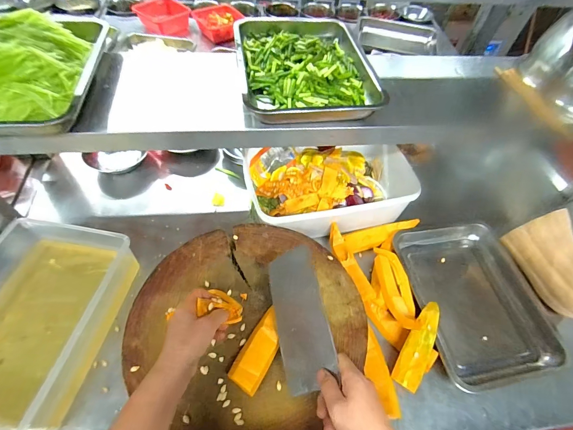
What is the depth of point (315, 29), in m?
0.599
